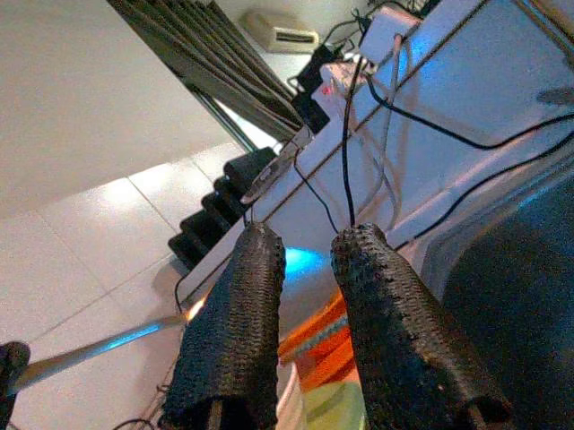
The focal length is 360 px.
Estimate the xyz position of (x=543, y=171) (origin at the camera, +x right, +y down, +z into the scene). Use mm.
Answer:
(290, -42, 400)

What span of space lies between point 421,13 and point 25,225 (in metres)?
0.873

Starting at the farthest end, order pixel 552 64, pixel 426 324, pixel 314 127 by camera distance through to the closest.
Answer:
1. pixel 314 127
2. pixel 552 64
3. pixel 426 324

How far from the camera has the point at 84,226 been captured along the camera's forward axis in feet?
2.820

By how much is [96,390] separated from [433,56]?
817 mm

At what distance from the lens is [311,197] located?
2.024 feet

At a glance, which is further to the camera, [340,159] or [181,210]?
[181,210]

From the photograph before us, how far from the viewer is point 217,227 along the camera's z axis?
2.795ft

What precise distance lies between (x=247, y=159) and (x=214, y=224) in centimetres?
18.6

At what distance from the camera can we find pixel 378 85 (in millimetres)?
481

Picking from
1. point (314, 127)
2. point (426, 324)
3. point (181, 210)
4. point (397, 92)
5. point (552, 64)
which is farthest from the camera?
point (181, 210)

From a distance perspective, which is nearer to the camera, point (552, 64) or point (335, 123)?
point (552, 64)

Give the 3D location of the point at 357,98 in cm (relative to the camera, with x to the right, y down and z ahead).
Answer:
(10.0, -16.0, 51.3)

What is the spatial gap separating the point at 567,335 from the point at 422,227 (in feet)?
0.716

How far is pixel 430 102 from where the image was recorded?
0.482 meters

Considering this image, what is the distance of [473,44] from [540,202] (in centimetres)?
20.6

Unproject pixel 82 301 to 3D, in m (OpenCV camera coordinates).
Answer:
(-0.444, 0.202, 0.763)

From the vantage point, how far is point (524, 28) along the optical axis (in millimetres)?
405

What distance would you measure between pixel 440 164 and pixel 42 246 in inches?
32.37

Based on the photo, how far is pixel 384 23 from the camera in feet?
1.458

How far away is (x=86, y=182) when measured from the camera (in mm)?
926

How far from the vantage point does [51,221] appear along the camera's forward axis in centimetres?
81.9

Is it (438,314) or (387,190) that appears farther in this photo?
(387,190)
